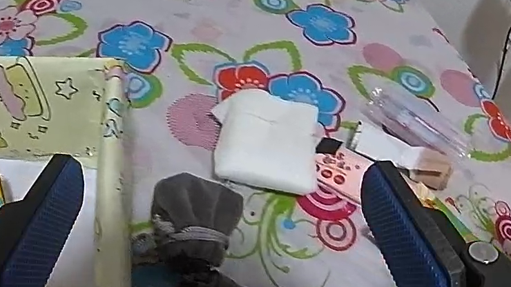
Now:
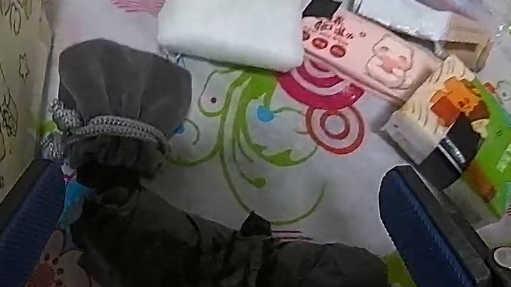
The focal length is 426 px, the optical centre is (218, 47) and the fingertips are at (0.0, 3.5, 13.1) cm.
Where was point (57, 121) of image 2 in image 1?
[157, 228]
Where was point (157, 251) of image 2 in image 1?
out of view
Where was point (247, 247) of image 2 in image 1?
out of view
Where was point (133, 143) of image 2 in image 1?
[212, 244]
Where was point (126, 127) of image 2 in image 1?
[207, 234]
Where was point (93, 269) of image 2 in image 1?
out of view
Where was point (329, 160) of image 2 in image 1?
[332, 255]
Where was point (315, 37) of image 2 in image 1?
[323, 169]
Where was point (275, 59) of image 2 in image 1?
[297, 187]
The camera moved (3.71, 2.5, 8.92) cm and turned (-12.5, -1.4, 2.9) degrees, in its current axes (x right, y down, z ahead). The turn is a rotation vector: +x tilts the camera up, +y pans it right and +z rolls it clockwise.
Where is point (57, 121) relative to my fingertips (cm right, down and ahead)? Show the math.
Same point in image 1: (157, 228)
Lens distortion: significant, but it mostly cancels in the depth
With the camera's turn undone = (157, 228) rotated by (12.5, 1.4, -2.9) degrees = (178, 128)
Disparity in x = 178 − 57 = 121 px
Pixels from centre = 178 − 218 = -40 px
Depth = (focal length × move right − pixels from centre × move ahead) ÷ disparity = (426 × 3.71 − (-40) × 8.92) ÷ 121 = (1580.46 − (-356.8)) ÷ 121 = 1937.26 ÷ 121 = 16.0 cm
Right of the camera ≈ -6.5 cm
Down from the camera ≈ 3.0 cm
From the fingertips = (right, down, depth) − fingertips = (-6.5, 3.0, 16.0) − (0.0, 3.5, 13.1) = (-6.5, -0.5, 2.9) cm
If I closed now, would that point be between the fingertips? no
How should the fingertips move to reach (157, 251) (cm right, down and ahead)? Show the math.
Same point in image 1: out of view, so can't triangulate
Estimated depth ≈ 12.6 cm
Right of the camera ≈ -2.0 cm
Down from the camera ≈ 6.6 cm
From the fingertips = (right, down, depth) − fingertips = (-2.0, 6.6, 12.6) − (0.0, 3.5, 13.1) = (-2.0, 3.1, -0.5) cm
If I closed now, would that point be between the fingertips? no
